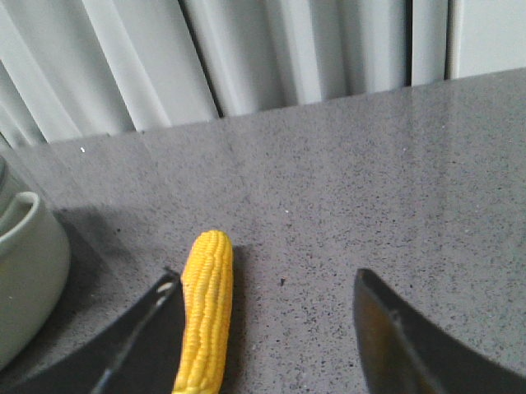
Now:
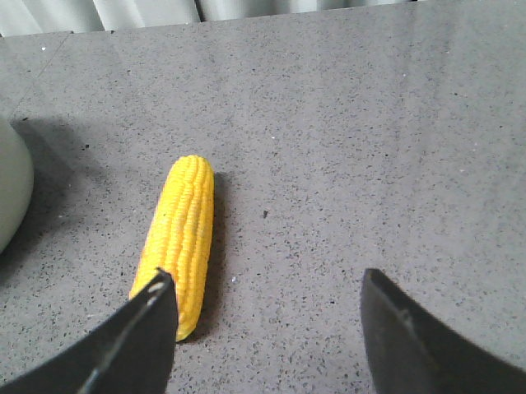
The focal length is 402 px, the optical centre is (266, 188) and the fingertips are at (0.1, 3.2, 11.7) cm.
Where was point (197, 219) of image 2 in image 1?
[217, 287]
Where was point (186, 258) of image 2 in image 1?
[207, 325]
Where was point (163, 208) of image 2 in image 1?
[186, 279]
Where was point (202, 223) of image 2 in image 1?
[223, 291]
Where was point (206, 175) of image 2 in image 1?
[225, 247]
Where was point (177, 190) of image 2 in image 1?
[199, 262]
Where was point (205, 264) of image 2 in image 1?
[226, 332]
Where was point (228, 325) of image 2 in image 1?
[250, 392]
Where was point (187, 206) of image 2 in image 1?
[208, 276]
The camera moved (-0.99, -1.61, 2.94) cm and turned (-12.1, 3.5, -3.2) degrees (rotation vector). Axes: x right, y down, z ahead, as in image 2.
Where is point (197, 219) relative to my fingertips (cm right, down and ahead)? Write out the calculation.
In image 1: (217, 287)
Lens distortion: small
Without the rotation = (217, 287) rotated by (12.1, -3.5, 3.2) degrees = (190, 197)
Parallax in y = 197 - 219 = -22 px
Pixels from centre = 197 - 188 = 9 px
Depth = (focal length * move down - pixels from centre * move ahead) / parallax = (402 * (-1.61) - 9 * 2.94) / (-22) = (-647.22 - 26.46) / (-22) = -673.68 / (-22) = 30.6 cm
Right of the camera = (x - centre x) * depth / focal length = (197 - 266) * 30.6 / 402 = -5.3 cm
Down from the camera = (y - centre y) * depth / focal length = (219 - 188) * 30.6 / 402 = 2.4 cm
From the fingertips = (right, down, depth) - fingertips = (-5.3, 2.4, 30.6) - (0.1, 3.2, 11.7) = (-5.4, -0.8, 18.9) cm
Would closing now pinch that exact spot? no
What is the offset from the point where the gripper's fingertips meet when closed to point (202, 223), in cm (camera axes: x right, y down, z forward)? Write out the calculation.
In image 1: (223, 291)
Lens distortion: small
Without the rotation = (223, 291) rotated by (12.1, -3.5, 3.2) degrees = (196, 201)
Parallax in y = 201 - 223 = -22 px
Pixels from centre = 201 - 188 = 13 px
Depth = (focal length * move down - pixels from centre * move ahead) / parallax = (402 * (-1.61) - 13 * 2.94) / (-22) = (-647.22 - 38.22) / (-22) = -685.44 / (-22) = 31.2 cm
Right of the camera = (x - centre x) * depth / focal length = (202 - 266) * 31.2 / 402 = -5.0 cm
Down from the camera = (y - centre y) * depth / focal length = (223 - 188) * 31.2 / 402 = 2.7 cm
From the fingertips = (right, down, depth) - fingertips = (-5.0, 2.7, 31.2) - (0.1, 3.2, 11.7) = (-5.1, -0.5, 19.5) cm
Would closing now pinch that exact spot? no
